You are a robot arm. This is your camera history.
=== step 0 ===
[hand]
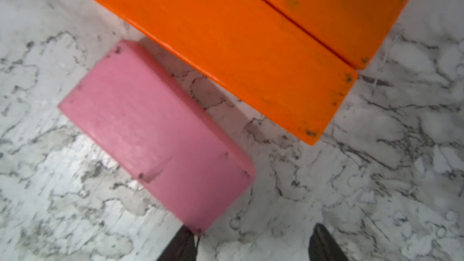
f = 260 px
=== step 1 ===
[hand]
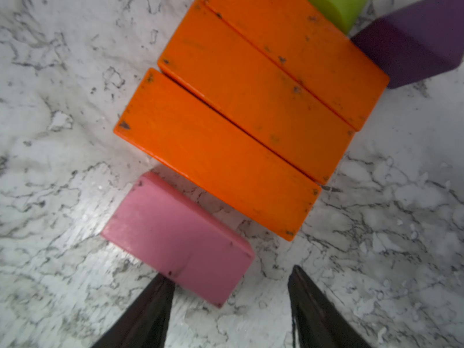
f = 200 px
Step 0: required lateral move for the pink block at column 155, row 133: Left
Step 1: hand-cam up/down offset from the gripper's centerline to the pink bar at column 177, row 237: Up: 0.03 metres
